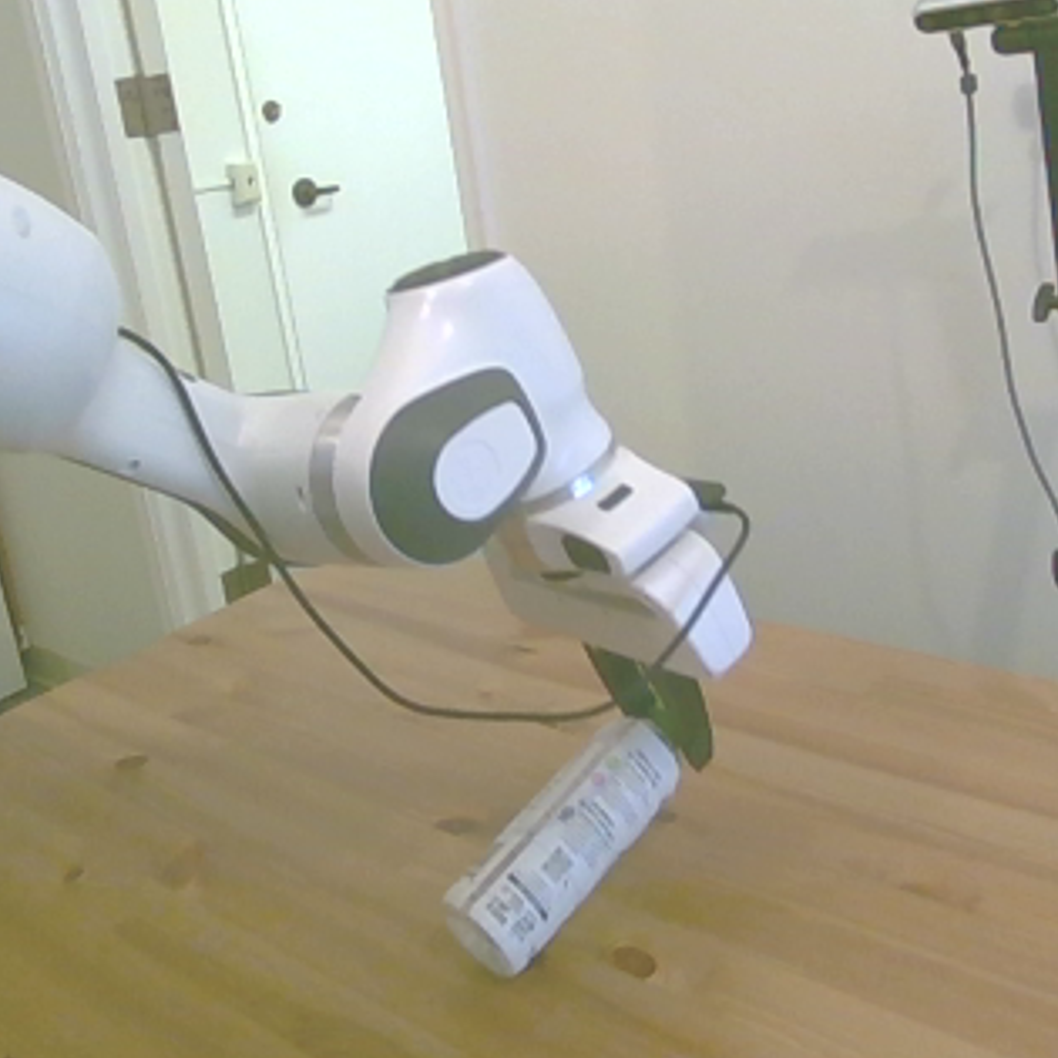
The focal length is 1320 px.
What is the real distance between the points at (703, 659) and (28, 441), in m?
0.36
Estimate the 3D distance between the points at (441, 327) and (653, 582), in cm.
17.3
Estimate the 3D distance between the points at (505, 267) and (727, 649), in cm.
23.7
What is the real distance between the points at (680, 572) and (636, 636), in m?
0.07
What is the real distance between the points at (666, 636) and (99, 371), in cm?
33.8
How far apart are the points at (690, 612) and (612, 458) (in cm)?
9.7
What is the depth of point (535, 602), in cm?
82.8
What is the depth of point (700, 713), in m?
0.80
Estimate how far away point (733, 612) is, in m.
0.71
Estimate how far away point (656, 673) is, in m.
0.77
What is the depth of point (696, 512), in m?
0.71
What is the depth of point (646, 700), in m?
0.83
